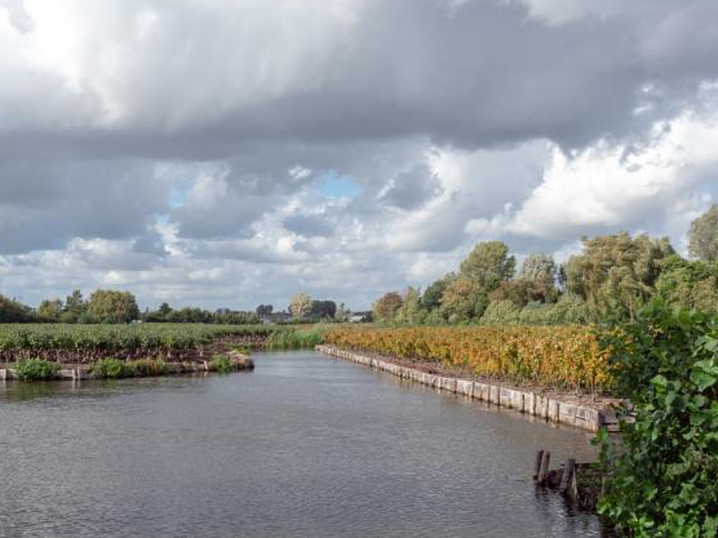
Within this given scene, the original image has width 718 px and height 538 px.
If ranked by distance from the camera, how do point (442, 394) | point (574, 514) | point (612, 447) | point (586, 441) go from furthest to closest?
1. point (442, 394)
2. point (586, 441)
3. point (574, 514)
4. point (612, 447)

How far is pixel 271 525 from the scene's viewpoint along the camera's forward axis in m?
12.0

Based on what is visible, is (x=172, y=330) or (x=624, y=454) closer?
(x=624, y=454)

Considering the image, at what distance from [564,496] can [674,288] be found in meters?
5.86

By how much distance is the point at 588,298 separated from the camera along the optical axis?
254ft

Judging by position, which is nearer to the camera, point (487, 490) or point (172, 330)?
point (487, 490)

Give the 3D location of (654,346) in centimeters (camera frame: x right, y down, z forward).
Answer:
(315, 85, 986)

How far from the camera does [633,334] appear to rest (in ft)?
33.5

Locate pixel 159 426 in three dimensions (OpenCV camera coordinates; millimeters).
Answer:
(-5423, 4301, 22518)

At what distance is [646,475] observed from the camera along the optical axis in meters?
9.98

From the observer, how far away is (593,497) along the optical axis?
14.3 meters

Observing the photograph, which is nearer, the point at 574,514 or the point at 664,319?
the point at 664,319

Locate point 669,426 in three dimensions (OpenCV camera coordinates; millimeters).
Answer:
(3234, 1680, 9631)

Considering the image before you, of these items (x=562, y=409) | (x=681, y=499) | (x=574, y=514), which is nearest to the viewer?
(x=681, y=499)

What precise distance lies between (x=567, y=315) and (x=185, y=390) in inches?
1520

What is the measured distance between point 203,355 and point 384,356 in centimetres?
1377

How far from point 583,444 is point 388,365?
3311 centimetres

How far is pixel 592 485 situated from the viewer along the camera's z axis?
1479 centimetres

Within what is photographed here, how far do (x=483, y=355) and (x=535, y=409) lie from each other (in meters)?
8.74

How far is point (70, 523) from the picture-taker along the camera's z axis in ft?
37.9

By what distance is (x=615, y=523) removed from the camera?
12927 mm

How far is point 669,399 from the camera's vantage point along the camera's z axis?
927cm

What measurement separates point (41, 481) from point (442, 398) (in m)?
22.0
